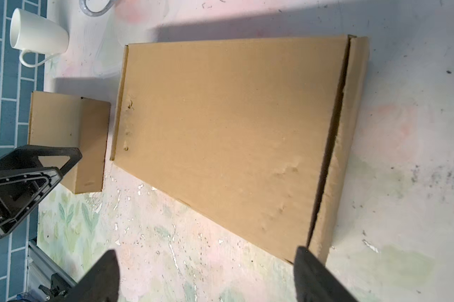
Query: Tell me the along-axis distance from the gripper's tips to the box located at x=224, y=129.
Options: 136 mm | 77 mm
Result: 136 mm
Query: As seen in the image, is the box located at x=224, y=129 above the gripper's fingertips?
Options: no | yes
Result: yes
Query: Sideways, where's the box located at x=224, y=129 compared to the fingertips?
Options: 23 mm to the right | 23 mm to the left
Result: 23 mm to the right
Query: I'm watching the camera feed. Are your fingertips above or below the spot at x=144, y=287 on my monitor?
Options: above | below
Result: above
